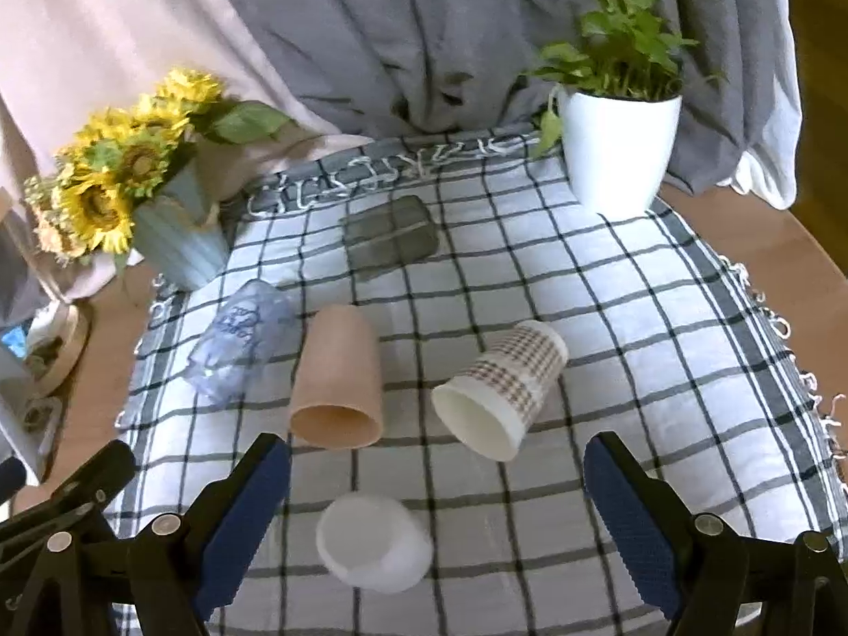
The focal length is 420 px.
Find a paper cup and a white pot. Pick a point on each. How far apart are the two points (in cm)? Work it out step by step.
Paper cup: at (489, 406), depth: about 25.9 cm
White pot: at (618, 144), depth: about 36.9 cm
Difference across the image: about 27.7 cm
Depth difference = 36.9 - 25.9 = 11.0 cm
Total distance = sqrt(difference across the image^2 + depth difference^2) = sqrt(27.7^2 + 11.0^2) = 29.8 cm
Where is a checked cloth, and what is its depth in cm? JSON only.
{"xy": [526, 601], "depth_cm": 23.2}
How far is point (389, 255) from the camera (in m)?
0.445
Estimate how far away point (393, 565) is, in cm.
21.8
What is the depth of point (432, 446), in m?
0.320
